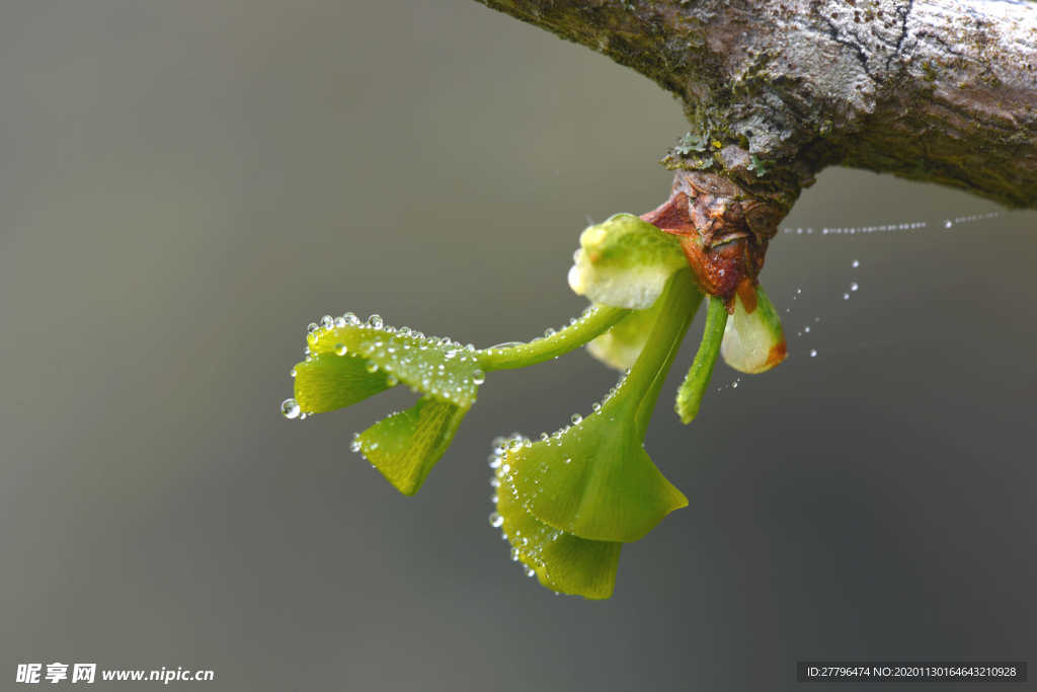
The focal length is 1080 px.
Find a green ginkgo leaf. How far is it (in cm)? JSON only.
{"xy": [608, 445], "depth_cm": 5.8}
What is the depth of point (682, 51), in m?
0.055
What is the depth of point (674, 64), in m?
0.056
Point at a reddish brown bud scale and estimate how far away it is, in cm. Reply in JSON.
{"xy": [718, 230], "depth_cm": 5.7}
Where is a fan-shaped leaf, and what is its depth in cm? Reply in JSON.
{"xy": [404, 356], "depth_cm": 5.3}
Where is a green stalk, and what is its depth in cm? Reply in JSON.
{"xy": [659, 350], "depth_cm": 6.0}
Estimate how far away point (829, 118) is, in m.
0.055
